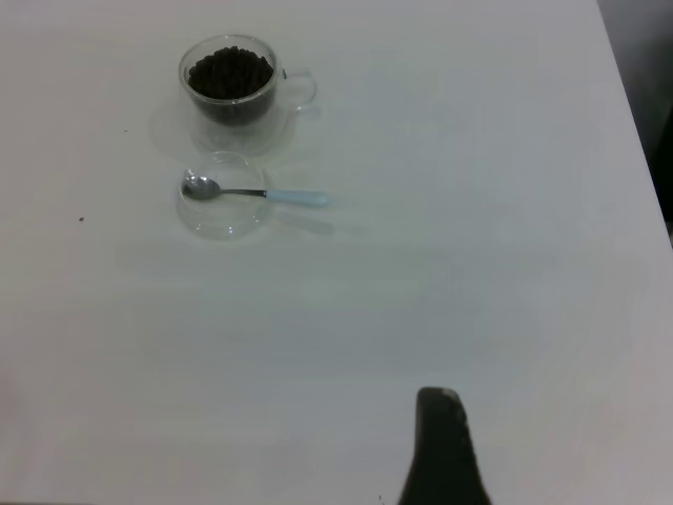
- the blue spoon seen at [259, 195] camera range: 57.4 cm
- depth at pixel [402, 296]: 51.9 cm
- farther object (the coffee cup seen at [229, 85] | pixel [94, 455]): the coffee cup seen at [229, 85]
- which farther pixel [491, 83] vs pixel [550, 475]: pixel [491, 83]
- Euclidean pixel [530, 69]–the coffee cup seen at [229, 85]: 30.5 cm
- camera-to-pixel [109, 256] distance: 54.3 cm
